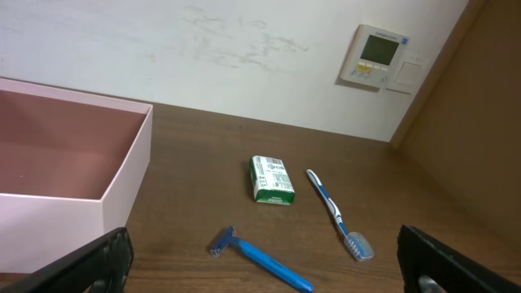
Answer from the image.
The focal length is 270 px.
the blue handle depth along approach from the fingertips (cm):
14.1
Cam-frame end effector up/down to face the blue handle:
down
left/right shift for the blue handle (cm):
0.7 left
